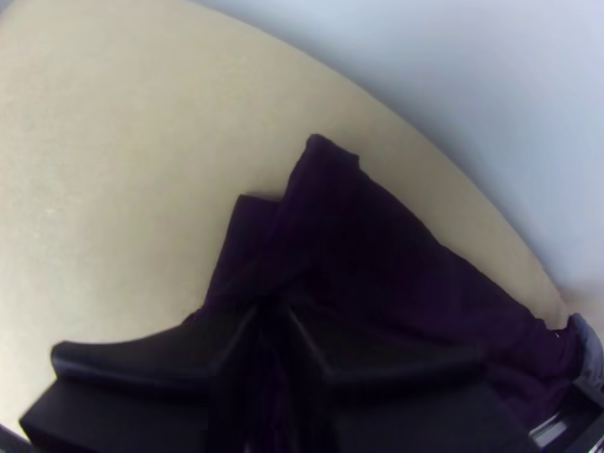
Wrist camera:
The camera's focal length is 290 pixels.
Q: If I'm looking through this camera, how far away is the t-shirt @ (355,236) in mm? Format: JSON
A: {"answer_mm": 144}
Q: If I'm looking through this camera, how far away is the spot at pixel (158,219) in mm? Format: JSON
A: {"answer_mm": 107}
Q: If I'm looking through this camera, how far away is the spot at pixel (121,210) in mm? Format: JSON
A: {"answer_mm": 101}
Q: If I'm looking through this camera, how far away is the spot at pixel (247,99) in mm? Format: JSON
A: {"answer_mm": 135}
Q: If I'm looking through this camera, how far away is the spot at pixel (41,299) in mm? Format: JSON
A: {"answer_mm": 78}
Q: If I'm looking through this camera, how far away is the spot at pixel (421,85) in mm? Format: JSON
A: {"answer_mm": 268}
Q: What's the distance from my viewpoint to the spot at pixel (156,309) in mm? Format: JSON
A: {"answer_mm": 101}
